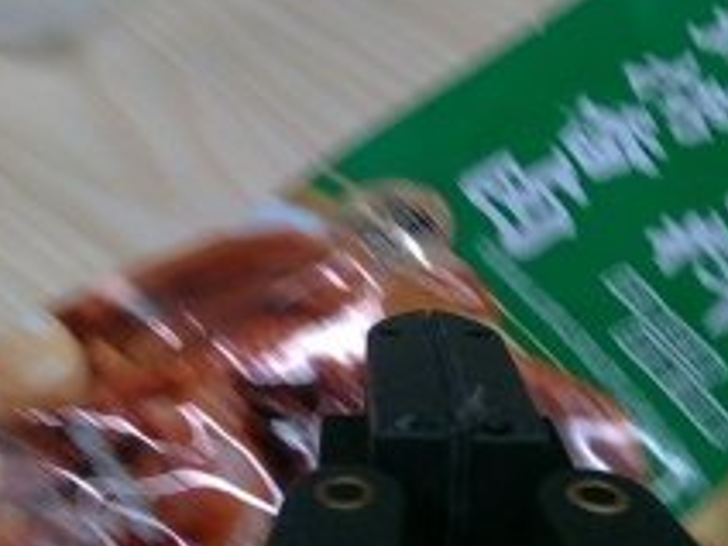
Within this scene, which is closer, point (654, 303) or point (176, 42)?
point (654, 303)

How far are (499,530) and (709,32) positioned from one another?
0.169 m

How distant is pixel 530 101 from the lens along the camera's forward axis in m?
0.183

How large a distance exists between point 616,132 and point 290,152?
0.077m

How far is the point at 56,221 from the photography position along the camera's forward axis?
0.160 meters

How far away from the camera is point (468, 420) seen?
77 mm

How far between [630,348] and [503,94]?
6.9 centimetres

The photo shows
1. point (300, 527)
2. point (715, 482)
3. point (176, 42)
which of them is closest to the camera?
point (300, 527)

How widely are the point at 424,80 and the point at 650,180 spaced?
0.059m

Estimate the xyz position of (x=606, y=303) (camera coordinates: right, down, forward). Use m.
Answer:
(0.051, 0.007, 0.159)

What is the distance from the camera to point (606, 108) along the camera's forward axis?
18.3cm

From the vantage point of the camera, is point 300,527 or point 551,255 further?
point 551,255

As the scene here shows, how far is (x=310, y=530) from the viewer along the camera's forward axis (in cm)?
6.4

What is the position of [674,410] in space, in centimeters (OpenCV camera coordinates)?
(6.2, 2.8, 14.8)

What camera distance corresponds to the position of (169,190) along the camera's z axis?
16.6 cm

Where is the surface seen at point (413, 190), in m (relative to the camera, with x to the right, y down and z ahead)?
(0.011, -0.018, 0.168)

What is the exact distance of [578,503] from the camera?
68 millimetres

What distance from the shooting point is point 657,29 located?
197 mm

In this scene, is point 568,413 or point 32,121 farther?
point 32,121

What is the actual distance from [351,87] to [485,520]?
0.131m

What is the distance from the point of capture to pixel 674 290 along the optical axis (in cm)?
16.1

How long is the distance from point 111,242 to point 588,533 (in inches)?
4.86

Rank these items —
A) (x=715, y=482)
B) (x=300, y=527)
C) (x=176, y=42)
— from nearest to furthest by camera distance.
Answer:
(x=300, y=527) < (x=715, y=482) < (x=176, y=42)
